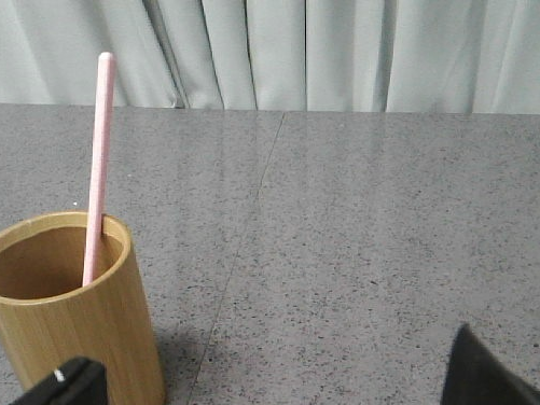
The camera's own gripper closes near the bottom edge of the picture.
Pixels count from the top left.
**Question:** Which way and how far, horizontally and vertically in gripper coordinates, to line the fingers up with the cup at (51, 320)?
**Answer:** Left: 0.106 m, then down: 0.053 m.

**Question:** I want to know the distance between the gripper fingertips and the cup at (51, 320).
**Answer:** 0.176 m.

